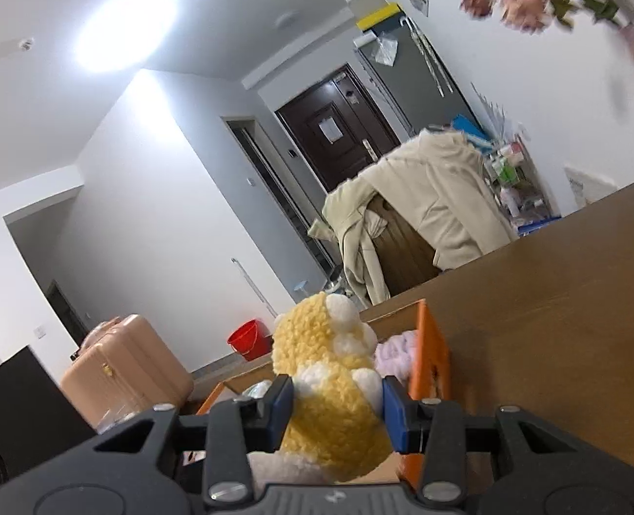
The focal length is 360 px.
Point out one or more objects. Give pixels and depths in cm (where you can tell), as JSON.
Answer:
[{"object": "brown table", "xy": [603, 313], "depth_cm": 25.8}, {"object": "black bag", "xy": [3, 400]}, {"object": "pink suitcase", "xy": [126, 366], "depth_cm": 61.9}]

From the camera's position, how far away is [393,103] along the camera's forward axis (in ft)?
8.672

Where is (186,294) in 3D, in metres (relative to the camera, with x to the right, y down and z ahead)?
(-1.209, 0.315, 3.195)

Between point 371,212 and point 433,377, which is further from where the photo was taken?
point 371,212

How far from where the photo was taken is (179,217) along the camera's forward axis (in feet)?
9.609

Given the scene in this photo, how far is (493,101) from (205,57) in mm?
2733

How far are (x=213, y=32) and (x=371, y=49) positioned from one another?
4.650 ft

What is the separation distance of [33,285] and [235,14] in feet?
9.243

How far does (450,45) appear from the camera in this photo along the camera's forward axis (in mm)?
1796

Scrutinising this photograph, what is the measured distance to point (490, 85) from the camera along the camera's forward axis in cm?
156.6

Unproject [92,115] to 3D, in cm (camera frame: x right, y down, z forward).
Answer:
(-199.8, -132.2, 262.2)

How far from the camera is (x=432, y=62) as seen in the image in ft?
7.900

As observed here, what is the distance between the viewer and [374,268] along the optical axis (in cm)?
107.1

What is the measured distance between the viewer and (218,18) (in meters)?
2.532

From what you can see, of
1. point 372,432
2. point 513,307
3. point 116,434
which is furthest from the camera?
point 513,307

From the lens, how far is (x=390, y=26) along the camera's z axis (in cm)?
241.5

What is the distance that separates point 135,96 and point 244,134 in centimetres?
132.0

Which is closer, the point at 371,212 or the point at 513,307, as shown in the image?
the point at 513,307
